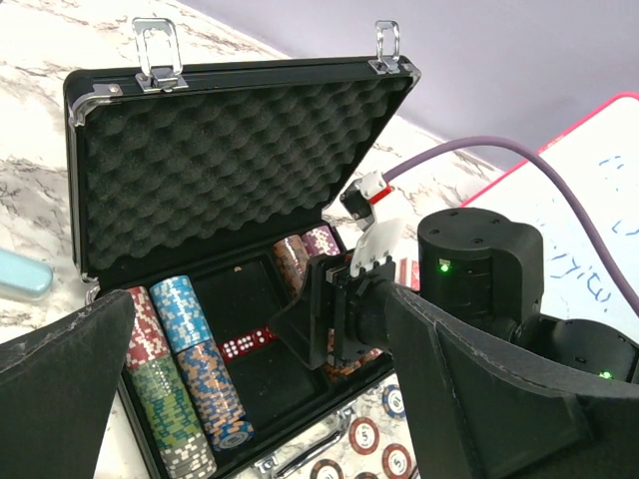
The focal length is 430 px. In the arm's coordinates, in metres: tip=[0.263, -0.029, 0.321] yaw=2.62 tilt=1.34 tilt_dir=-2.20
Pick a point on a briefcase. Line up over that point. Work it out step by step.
Briefcase: at (218, 150)
Spot straight below the gripper: (127, 394)
Offset right in the image ≈ 0.021 m
Offset up in the image ≈ 0.171 m
Image right, in the arm's axes = (cos(yaw), sin(yaw)) = (cos(2.62), sin(2.62)) = (-0.867, 0.498)
Image up, in the arm's axes = (-sin(yaw), cos(yaw)) = (-0.498, -0.867)
Move = offset right × image right + offset up × image up = 0.021 × (-0.867, 0.498) + 0.171 × (-0.498, -0.867) = (-0.103, -0.138) m
Goal = tip + move = (0.263, -0.029) + (-0.103, -0.138) = (0.160, -0.167) m
Distance to move = √((-0.103)² + (-0.138)²) = 0.172 m
Lined up before the move (within 0.02 m)? 0.172 ≥ 0.02, so no
